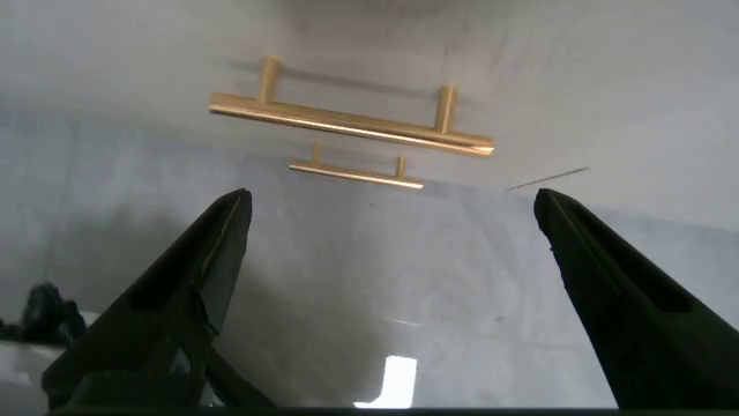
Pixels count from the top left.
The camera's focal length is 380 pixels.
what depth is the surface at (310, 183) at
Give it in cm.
Roughly 60.3cm.

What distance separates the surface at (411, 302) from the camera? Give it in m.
Roughly 0.623m.

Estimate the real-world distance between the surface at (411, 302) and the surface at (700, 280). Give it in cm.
Roughly 46.2cm.

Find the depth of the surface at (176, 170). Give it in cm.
Roughly 60.3cm.

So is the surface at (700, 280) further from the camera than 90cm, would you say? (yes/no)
No.

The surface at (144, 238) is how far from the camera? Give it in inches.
Roughly 24.0in.

